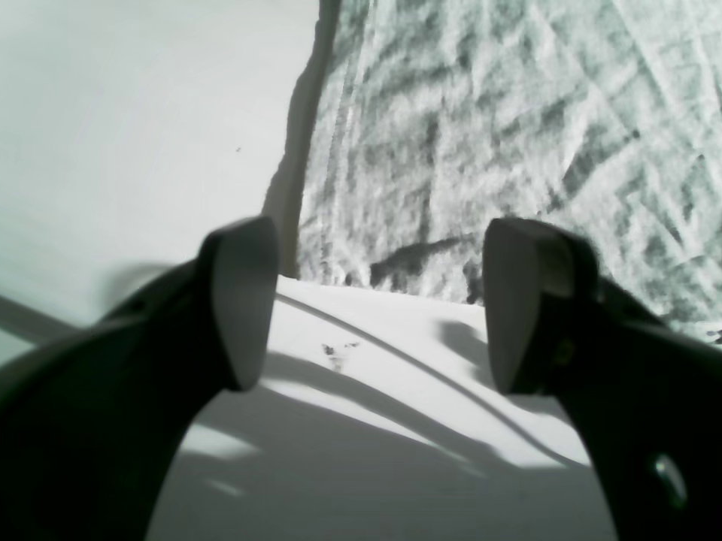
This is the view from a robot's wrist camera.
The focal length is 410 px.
[INFO] depth separation the spot at <306, 507> to the spot at <481, 184>: 5 cm.
[INFO] the spot at <339, 416> z distance from camera: 20 cm.
[INFO] the spot at <237, 78> depth: 25 cm.
[INFO] the spot at <583, 121> depth from viewpoint: 25 cm.
